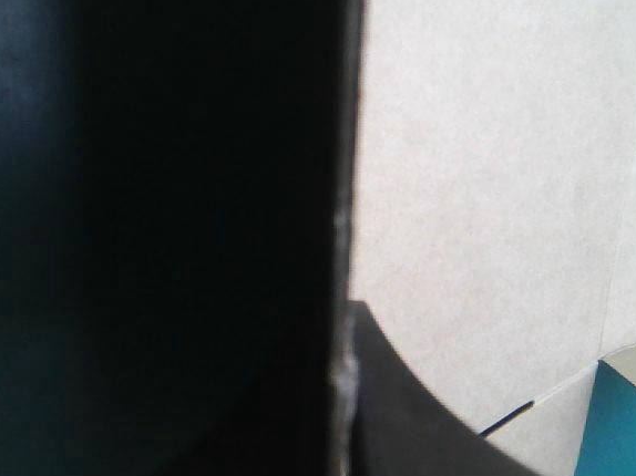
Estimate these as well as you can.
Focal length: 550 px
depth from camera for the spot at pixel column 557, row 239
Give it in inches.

~9.6 in.

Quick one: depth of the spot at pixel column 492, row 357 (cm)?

~24.1 cm.

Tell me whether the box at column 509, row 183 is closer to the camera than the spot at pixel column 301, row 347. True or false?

False.

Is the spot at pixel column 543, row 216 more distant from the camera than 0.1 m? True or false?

True.

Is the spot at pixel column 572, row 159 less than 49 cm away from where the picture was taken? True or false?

True.

